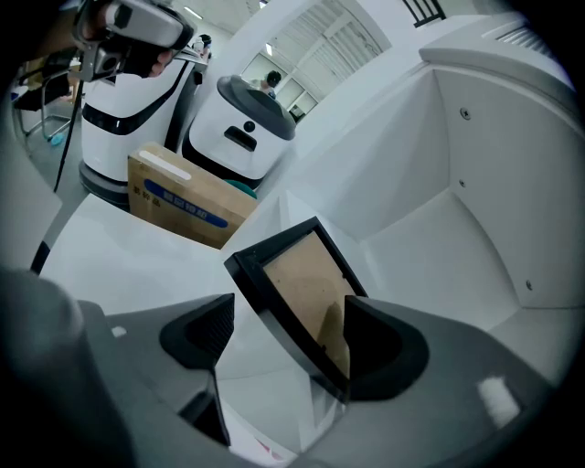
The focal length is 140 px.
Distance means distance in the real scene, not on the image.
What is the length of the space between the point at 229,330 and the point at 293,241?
98 millimetres

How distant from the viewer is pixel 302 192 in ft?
0.64

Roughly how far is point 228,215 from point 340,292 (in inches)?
24.86

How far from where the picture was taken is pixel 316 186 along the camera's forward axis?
0.19 meters

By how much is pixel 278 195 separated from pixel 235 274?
0.15 metres

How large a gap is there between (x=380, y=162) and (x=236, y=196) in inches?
26.52

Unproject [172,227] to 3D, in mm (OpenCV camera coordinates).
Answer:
(-629, -20, 597)

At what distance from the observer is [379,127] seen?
4.72 inches

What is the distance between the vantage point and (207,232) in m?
0.68

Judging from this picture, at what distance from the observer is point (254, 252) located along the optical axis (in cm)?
9.5

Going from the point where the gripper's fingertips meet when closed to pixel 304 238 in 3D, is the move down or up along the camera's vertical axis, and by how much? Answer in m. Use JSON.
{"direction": "up", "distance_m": 0.046}

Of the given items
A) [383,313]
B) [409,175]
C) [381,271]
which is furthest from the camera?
[381,271]

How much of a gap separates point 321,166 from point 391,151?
10.2 centimetres

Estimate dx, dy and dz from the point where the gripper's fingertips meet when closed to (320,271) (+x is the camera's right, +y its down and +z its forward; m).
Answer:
(0.032, -0.016, 0.013)

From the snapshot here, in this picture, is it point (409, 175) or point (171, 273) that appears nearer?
point (409, 175)

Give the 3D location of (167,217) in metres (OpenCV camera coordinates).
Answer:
(-0.613, -0.069, 0.549)

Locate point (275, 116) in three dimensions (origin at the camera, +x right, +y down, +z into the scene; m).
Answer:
(-0.084, -0.593, 0.596)

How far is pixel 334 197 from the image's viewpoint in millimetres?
207

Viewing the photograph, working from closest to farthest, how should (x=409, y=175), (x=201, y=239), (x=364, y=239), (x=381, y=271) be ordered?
1. (x=409, y=175)
2. (x=381, y=271)
3. (x=364, y=239)
4. (x=201, y=239)

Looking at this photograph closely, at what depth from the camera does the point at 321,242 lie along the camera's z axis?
0.14 meters

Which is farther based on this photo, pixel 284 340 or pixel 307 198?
pixel 307 198

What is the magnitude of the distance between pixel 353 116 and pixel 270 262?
0.17 meters

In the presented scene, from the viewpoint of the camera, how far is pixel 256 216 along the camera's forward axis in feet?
0.80

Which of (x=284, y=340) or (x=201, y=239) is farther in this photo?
(x=201, y=239)

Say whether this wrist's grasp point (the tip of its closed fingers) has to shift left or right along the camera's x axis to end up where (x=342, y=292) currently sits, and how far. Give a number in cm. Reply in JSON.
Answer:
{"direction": "right", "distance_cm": 5.6}

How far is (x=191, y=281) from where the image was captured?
0.29 m

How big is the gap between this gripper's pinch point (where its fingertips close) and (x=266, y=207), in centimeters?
15.2
